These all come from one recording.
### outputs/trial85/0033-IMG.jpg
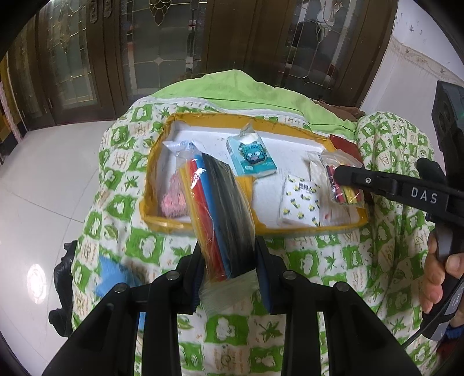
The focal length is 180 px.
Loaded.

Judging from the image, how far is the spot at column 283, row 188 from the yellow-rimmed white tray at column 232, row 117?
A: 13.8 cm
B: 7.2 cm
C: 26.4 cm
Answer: A
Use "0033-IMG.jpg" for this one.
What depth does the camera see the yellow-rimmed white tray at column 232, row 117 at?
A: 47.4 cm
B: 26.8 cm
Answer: B
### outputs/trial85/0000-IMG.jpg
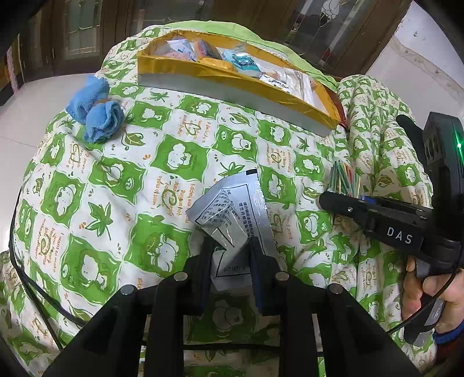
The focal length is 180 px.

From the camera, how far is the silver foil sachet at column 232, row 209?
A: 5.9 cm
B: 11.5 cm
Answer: B
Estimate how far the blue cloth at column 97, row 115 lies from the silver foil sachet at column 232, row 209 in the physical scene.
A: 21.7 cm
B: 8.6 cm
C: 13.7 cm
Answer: C
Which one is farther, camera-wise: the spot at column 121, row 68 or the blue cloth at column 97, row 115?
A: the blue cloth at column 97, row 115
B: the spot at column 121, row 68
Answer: B
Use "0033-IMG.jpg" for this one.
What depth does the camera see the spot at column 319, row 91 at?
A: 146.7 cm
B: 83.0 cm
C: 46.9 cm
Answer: B
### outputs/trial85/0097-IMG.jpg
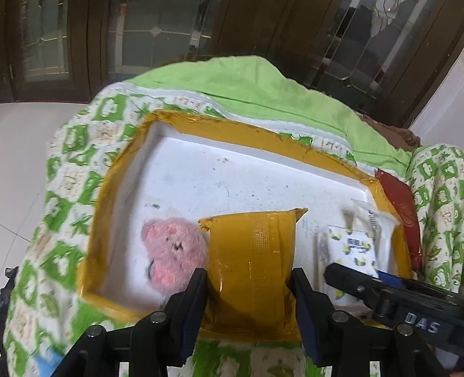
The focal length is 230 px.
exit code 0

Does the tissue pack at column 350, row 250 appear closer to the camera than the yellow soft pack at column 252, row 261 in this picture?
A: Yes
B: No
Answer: B
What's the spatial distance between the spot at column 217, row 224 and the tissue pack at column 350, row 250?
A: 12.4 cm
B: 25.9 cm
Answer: A
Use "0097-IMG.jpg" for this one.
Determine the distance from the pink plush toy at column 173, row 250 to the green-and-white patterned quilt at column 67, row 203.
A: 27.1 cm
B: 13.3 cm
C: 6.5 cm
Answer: B
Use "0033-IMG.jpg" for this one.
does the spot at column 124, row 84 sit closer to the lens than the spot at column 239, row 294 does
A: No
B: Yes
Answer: A
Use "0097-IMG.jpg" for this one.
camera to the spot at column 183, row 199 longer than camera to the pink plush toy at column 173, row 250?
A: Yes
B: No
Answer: A
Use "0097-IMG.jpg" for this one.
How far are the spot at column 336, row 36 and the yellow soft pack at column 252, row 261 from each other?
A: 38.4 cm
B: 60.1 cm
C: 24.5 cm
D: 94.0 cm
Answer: D
